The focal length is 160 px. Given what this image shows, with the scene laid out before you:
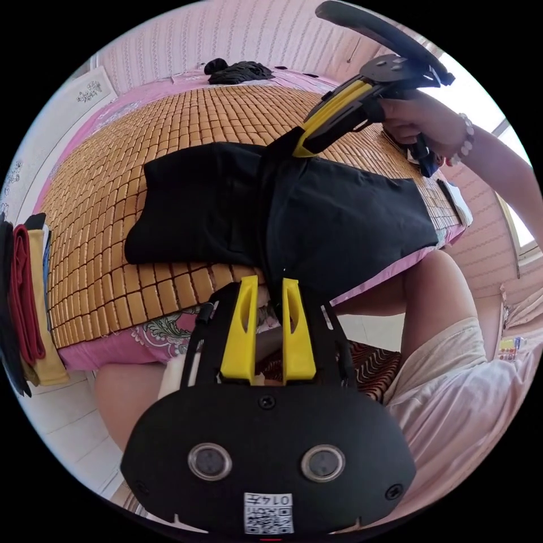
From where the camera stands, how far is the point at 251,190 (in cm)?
18.5

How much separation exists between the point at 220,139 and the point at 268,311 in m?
0.325

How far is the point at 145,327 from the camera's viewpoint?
0.493 ft

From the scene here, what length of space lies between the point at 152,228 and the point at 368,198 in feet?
1.092

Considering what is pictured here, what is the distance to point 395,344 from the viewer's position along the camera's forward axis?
0.774 m

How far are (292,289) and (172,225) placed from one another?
0.507ft

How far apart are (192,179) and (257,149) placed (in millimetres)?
109

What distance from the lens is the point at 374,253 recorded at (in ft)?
0.693

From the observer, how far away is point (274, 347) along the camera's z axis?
65.2 cm

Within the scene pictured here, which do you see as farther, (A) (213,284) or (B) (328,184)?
(B) (328,184)

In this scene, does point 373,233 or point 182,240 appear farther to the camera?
point 373,233

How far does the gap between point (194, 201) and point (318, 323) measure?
0.190 m

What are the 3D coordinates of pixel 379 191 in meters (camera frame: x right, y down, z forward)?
(0.213, -0.172, 0.251)

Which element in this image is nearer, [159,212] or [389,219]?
[159,212]

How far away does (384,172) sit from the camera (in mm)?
305

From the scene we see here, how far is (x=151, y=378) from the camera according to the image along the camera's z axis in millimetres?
153

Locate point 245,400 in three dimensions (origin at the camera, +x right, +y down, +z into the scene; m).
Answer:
(-0.010, 0.044, 0.046)

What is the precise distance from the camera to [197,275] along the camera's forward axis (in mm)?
170

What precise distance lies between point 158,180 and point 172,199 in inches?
1.76

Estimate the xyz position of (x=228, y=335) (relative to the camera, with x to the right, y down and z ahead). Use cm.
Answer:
(-2.3, 2.9, 7.5)

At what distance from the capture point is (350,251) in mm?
201
